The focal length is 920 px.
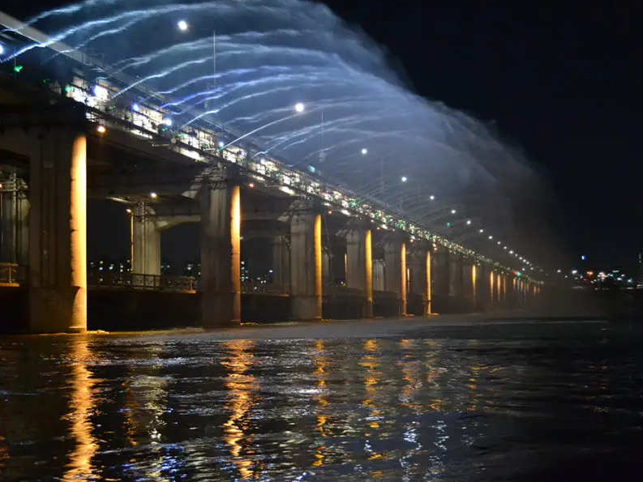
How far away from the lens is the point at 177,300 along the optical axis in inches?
2699

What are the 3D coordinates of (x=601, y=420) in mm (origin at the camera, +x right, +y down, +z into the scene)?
(3869, 2479, 12745)

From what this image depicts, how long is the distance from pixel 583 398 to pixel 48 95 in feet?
120

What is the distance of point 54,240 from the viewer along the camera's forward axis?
46.2 meters

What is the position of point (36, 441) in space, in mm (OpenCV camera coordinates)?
(-3401, 2396, 10951)

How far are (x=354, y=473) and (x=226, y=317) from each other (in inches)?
2272

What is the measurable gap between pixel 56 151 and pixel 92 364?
79.5 feet

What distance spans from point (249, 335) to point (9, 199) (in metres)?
31.7

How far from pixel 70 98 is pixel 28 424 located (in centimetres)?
3612

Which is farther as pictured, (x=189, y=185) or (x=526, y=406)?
(x=189, y=185)

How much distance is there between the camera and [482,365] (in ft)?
75.4

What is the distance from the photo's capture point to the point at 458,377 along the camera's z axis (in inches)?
764

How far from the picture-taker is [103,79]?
49.7m

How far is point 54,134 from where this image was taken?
46.5 meters

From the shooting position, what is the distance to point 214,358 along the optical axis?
2703 cm

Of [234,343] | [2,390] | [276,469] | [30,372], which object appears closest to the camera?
[276,469]

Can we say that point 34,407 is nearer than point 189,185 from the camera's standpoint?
Yes

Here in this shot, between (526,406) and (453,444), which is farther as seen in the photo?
(526,406)

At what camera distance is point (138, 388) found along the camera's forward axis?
57.8 feet

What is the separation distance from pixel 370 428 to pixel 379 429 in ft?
0.66

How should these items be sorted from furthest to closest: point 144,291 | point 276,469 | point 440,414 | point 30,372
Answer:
point 144,291 → point 30,372 → point 440,414 → point 276,469

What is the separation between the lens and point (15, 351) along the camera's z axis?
101ft

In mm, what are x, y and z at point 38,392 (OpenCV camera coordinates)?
(-5208, 2791, 16918)
